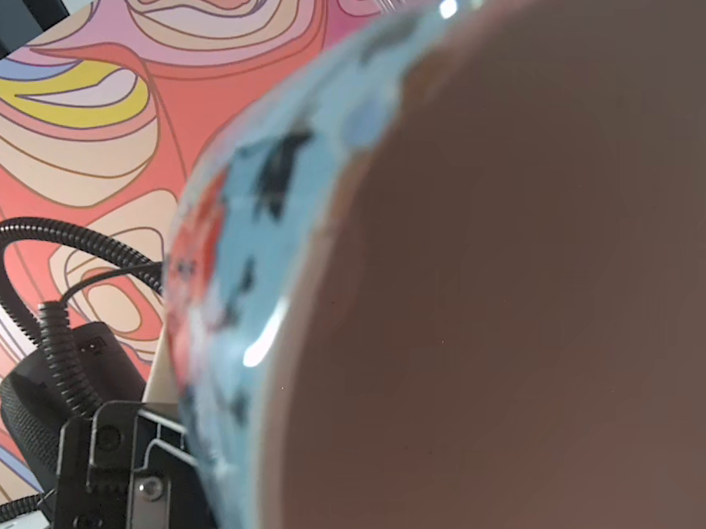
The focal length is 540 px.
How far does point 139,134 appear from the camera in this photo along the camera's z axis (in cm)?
80.4

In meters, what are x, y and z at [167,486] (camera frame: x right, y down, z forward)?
(-0.056, 0.063, 0.154)

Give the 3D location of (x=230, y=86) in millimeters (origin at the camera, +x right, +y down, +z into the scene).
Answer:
(-188, -243, 839)

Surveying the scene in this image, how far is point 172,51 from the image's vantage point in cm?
83.5

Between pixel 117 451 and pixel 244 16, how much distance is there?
0.809 m

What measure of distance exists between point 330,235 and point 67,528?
0.171 meters

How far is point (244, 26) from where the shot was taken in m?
0.859

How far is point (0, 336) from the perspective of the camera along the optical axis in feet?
2.371

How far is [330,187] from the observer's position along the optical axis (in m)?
0.041

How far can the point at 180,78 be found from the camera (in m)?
0.829

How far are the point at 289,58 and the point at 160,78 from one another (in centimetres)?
19.3

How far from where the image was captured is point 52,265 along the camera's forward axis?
0.749 meters

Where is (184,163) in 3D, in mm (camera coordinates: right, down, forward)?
(-251, -134, 807)

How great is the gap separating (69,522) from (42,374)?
7.8 centimetres

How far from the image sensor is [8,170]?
76.6 cm

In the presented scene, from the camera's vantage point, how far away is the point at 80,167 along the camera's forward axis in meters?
0.782
